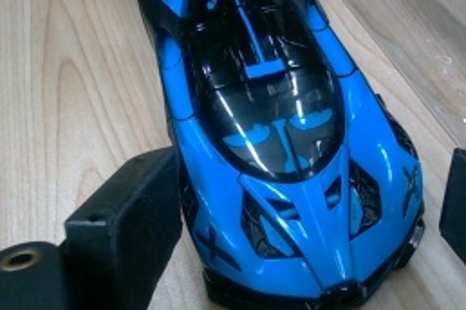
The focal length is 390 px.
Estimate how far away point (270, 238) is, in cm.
10.1
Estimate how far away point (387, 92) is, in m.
0.152
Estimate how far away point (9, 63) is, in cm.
16.7
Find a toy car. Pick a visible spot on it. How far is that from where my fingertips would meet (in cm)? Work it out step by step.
Where the fingertips would meet: pixel (303, 179), depth ≈ 11.2 cm
Toy car: pixel (300, 182), depth ≈ 10.3 cm
Ahead = object depth − fingertip depth = 10.3 − 11.2 = -0.9 cm
Right of the fingertips ≈ -0.1 cm
Down from the fingertips ≈ 0.0 cm
Total distance = √(ahead² + right² + down²) = √((-0.9)² + (-0.1)² + 0.0²) = 0.9 cm
